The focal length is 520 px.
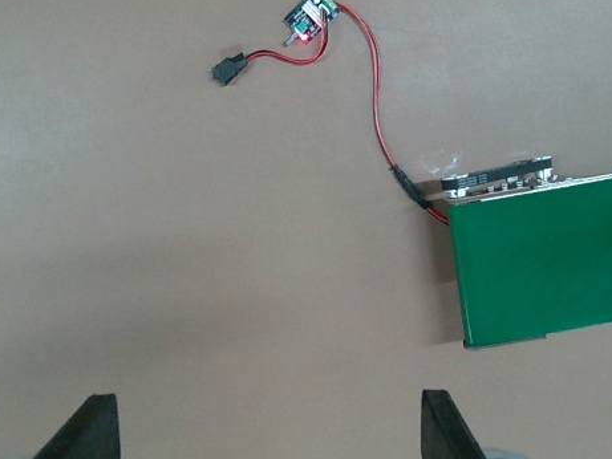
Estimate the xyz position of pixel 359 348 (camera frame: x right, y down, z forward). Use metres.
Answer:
(0.061, 0.136, 0.597)

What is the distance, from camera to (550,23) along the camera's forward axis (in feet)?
1.757

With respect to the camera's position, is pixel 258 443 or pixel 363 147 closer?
pixel 363 147

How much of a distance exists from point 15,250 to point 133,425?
243 mm

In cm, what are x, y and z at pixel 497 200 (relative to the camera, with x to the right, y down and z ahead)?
(18.7, -2.8, 50.1)

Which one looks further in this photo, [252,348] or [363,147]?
[252,348]

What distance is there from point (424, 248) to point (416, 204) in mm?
51

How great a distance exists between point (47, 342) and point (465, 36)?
57.5cm

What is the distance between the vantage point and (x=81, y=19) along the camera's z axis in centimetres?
52.5

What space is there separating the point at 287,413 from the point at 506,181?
1.177 ft

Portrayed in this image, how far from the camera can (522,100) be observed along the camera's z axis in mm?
550

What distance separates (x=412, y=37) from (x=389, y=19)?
1.21 inches

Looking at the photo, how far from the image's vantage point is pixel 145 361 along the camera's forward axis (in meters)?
0.595

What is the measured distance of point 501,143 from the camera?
55.8cm

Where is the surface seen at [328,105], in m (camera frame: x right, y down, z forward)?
(0.024, -0.133, 0.547)

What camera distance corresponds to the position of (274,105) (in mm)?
546

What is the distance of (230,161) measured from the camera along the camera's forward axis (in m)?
0.556

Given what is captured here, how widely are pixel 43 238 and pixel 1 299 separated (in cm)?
8.7

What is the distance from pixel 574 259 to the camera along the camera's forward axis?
0.510 meters

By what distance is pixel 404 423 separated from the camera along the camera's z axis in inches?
24.23

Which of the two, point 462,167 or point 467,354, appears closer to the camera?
point 462,167
